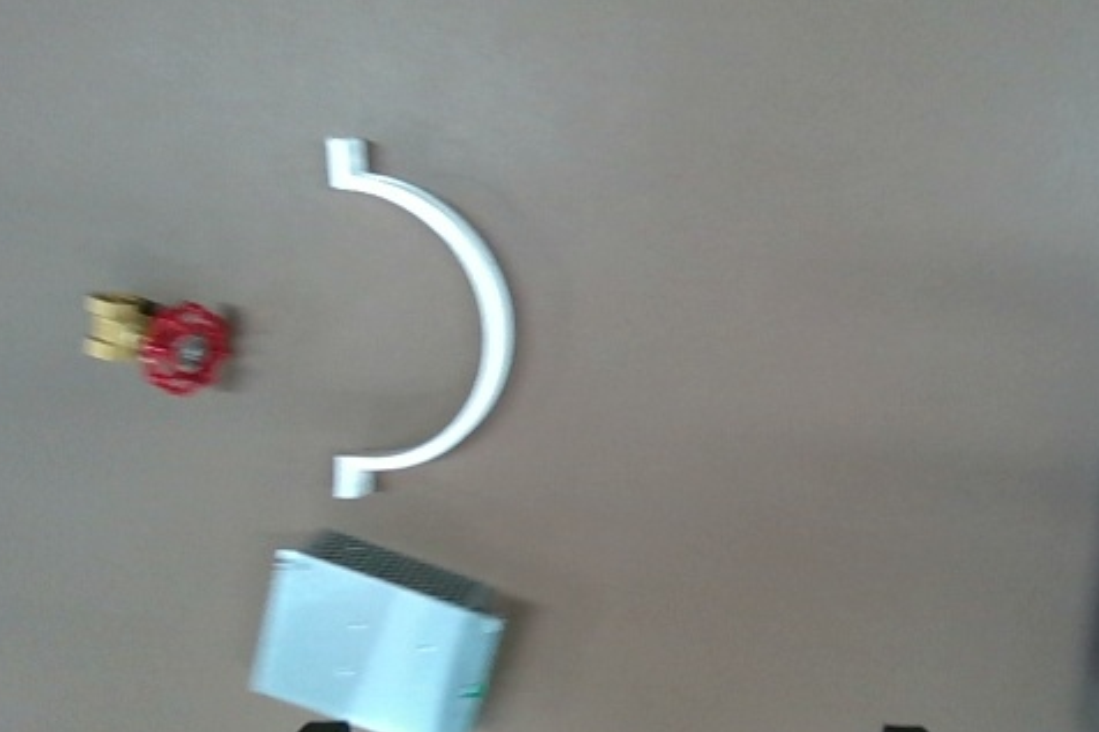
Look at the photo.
Query: Judging by the image, how wide do you think the red valve handle is? Reply in plain English.
Result: Looks like 40 mm.
Query: Where along the depth axis is the perforated metal box, counting from the camera? Reply in plain English.
Result: Depth: 518 mm.
Query: What's the straight distance from the white curved clip located at [354, 472] over to the red valve handle located at [185, 349]? Reply in plain English.
Result: It comes to 110 mm.
Query: How far away from the viewer does the white curved clip sit? Reply in plain English.
Result: Somewhere near 505 mm.
